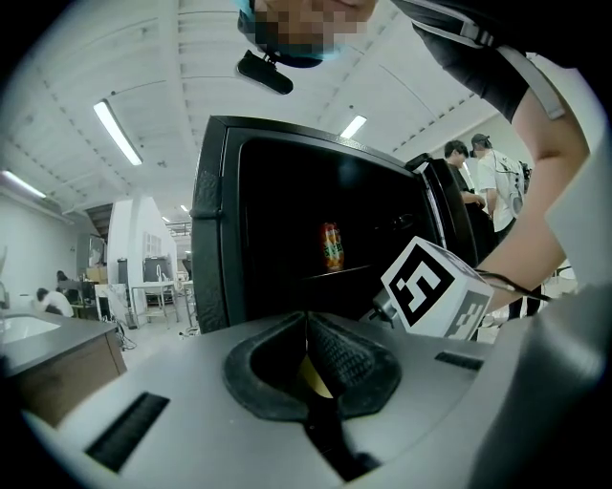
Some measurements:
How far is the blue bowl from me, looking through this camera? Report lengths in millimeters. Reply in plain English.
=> I can't spot any blue bowl.
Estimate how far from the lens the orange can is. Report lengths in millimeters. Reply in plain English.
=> 396mm or so.
